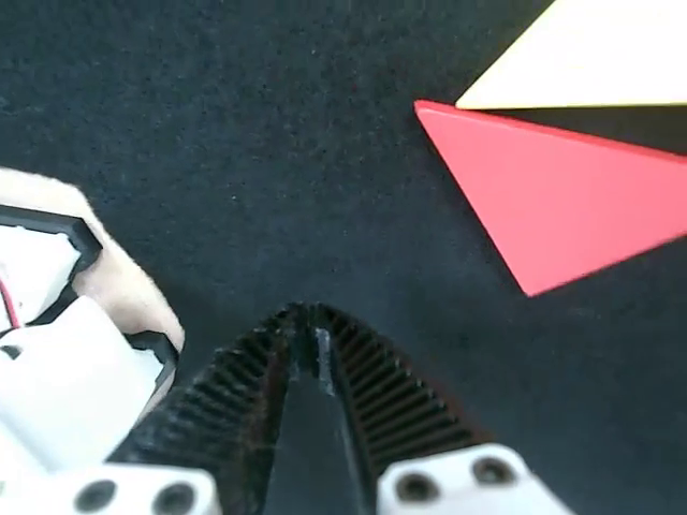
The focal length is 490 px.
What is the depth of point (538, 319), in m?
0.174
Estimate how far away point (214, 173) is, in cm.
15.8
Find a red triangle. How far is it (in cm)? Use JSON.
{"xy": [569, 203], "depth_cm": 14.8}
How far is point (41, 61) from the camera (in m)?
0.146
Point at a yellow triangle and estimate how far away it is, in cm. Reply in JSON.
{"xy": [590, 53], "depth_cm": 12.5}
